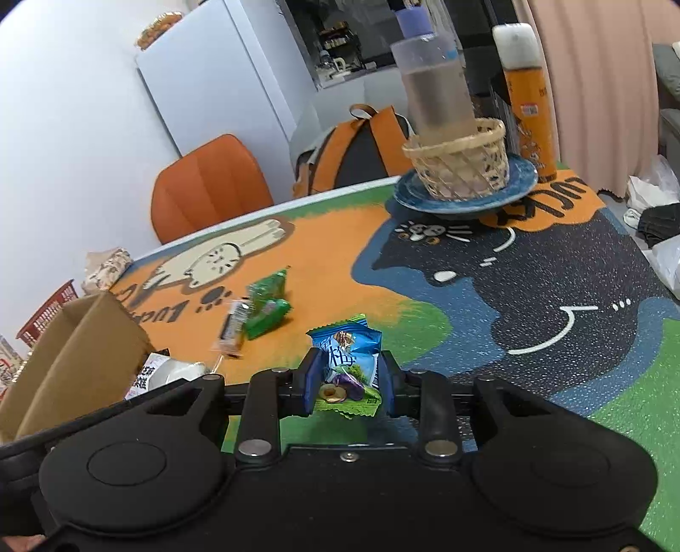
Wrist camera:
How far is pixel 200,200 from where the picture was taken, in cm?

108.0

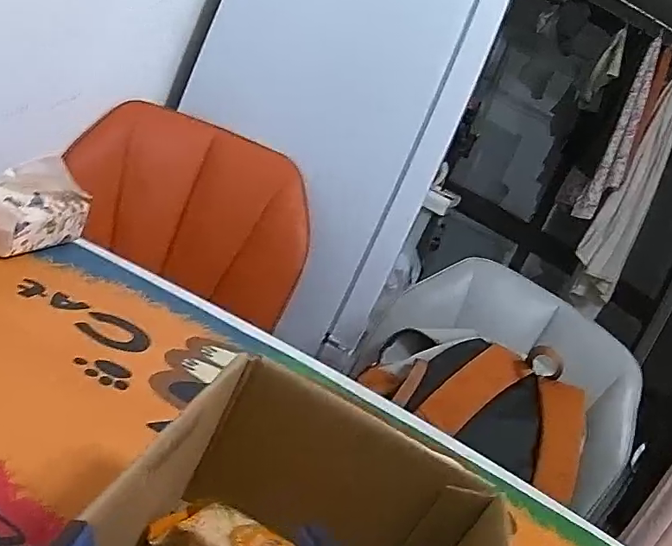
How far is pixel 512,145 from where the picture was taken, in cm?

338.4

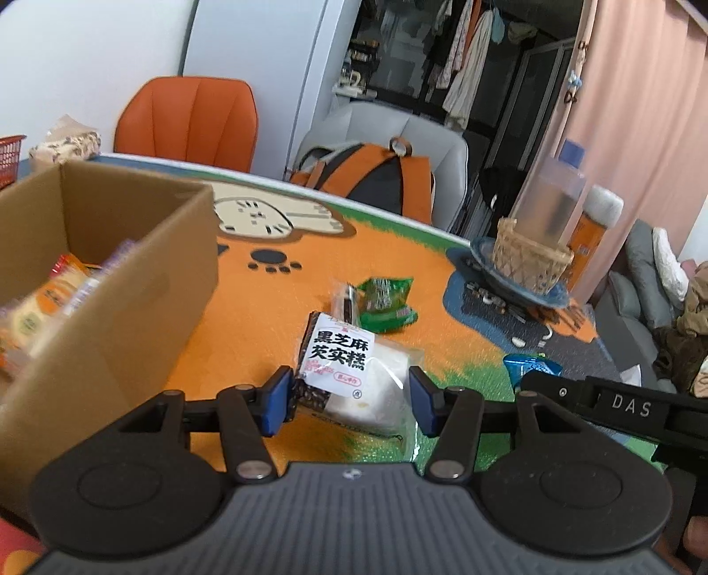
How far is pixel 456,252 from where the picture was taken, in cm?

46.6

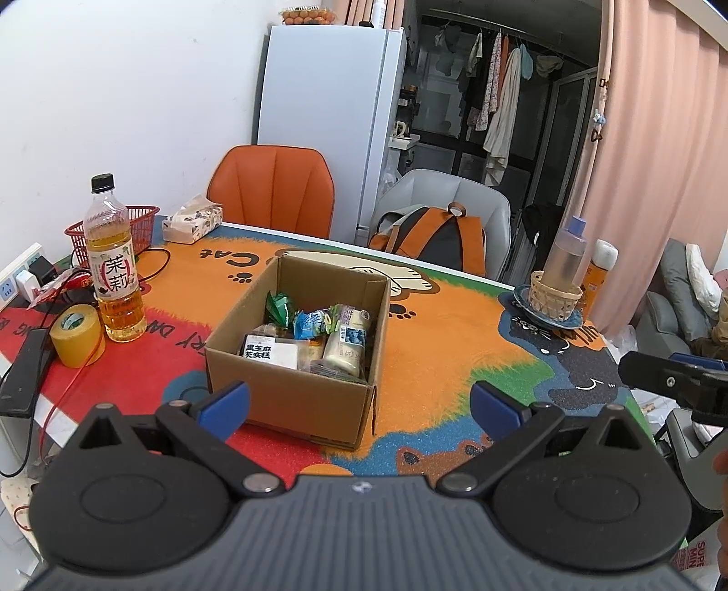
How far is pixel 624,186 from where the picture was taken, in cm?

135.1

